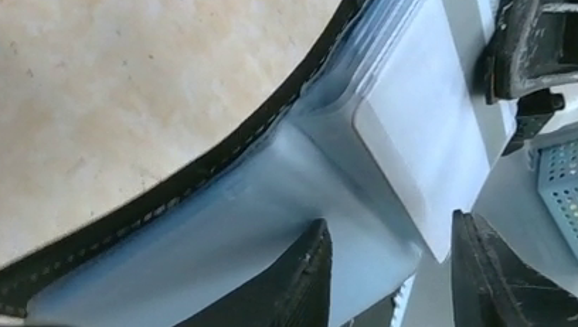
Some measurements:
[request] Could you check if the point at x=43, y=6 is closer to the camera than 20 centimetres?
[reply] No.
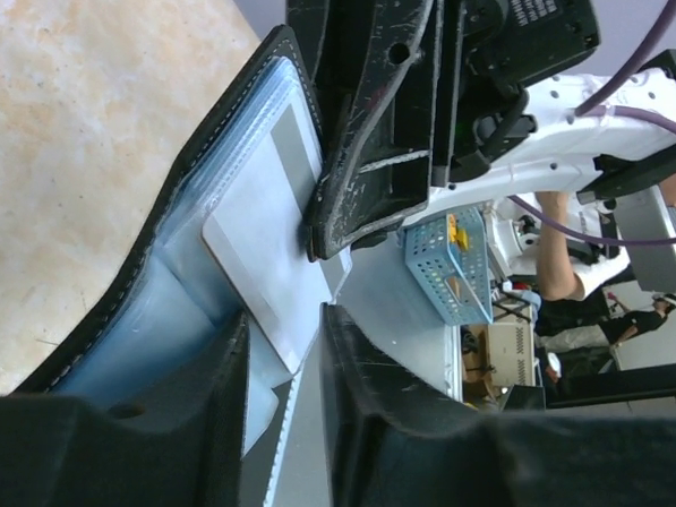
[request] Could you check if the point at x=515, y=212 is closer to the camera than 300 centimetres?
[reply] Yes.
